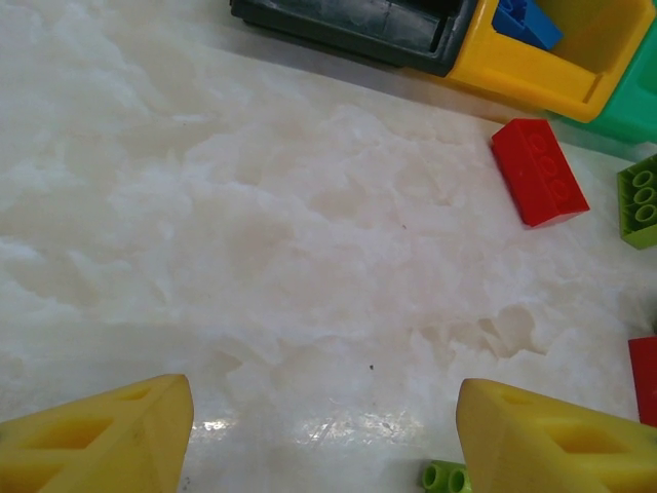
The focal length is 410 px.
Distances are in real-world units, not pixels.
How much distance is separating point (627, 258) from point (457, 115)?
0.16 metres

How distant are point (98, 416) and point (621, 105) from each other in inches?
13.04

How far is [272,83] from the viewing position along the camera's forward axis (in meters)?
0.21

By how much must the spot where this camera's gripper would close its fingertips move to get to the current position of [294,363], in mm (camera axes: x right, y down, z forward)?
(-12, 11, 67)

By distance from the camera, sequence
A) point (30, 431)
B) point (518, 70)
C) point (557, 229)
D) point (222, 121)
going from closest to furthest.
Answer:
point (30, 431) < point (222, 121) < point (518, 70) < point (557, 229)

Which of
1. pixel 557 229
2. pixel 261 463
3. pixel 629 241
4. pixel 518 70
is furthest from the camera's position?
pixel 629 241

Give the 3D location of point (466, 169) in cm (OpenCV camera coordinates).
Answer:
(8.7, -4.8, 24.3)

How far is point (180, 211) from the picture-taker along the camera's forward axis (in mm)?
165

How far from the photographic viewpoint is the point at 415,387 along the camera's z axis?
0.18 m

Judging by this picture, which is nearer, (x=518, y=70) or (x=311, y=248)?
(x=311, y=248)

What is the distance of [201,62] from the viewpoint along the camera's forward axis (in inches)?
7.70

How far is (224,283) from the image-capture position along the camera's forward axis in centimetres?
16.1

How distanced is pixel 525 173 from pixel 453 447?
0.16 metres

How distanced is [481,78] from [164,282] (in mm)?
201

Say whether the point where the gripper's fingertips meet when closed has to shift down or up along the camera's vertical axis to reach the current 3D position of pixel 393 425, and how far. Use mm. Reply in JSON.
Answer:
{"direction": "down", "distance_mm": 39}

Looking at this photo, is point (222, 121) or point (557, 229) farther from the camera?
point (557, 229)

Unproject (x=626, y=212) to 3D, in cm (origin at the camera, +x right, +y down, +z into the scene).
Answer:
(22.2, -2.8, 29.0)

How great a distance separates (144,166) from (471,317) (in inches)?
6.63

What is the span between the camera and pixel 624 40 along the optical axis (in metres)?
0.24

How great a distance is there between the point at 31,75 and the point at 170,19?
0.07 m

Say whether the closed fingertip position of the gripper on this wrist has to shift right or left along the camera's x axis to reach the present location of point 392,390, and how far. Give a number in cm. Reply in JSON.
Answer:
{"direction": "right", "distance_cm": 3.0}

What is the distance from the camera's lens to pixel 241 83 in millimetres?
200

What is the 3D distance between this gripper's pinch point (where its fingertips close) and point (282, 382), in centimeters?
6.6

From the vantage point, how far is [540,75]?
0.784 ft

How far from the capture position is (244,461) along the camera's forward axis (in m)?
0.14

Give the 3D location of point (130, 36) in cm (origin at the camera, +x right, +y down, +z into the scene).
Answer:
(-8.8, -9.9, 18.5)
